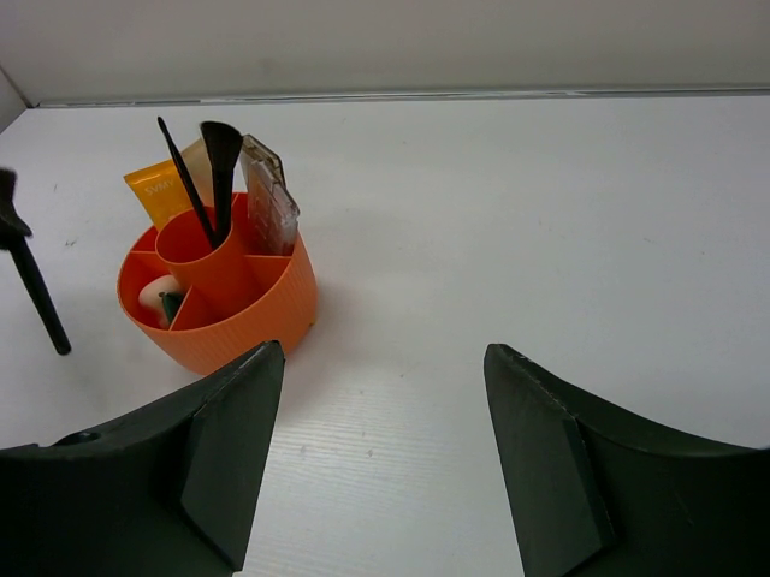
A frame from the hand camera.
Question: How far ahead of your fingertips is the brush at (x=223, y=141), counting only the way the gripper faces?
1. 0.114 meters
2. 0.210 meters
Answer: 2.

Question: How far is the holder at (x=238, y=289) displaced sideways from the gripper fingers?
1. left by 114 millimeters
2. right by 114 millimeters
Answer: 1.

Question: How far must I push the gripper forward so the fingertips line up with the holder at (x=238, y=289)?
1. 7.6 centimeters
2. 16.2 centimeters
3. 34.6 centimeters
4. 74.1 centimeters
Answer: 2.

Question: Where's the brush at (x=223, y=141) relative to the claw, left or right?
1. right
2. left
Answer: 2.

